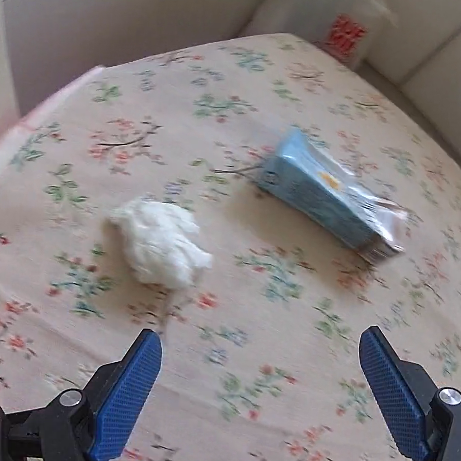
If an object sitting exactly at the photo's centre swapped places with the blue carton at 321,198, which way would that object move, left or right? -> Right
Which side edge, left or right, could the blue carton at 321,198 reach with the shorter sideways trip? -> Right
